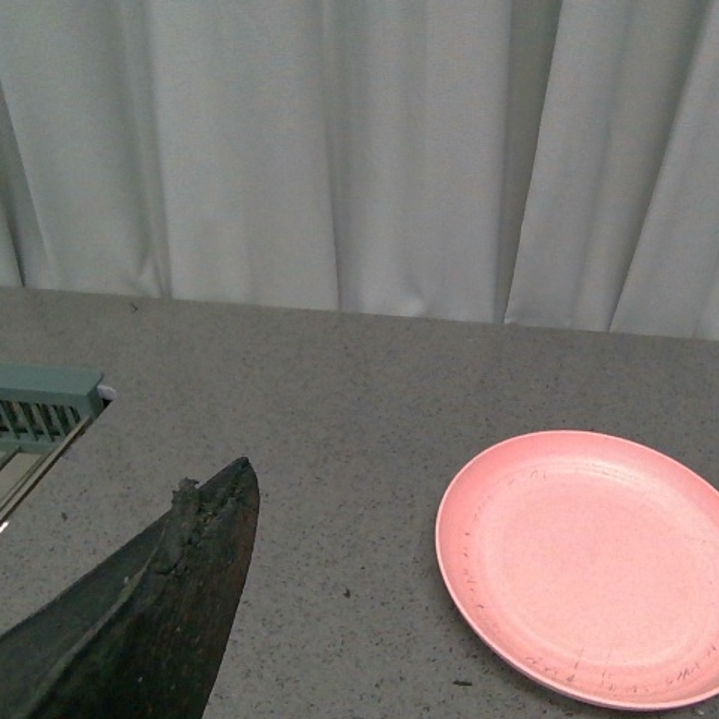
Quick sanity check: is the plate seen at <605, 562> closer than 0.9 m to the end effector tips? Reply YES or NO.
YES

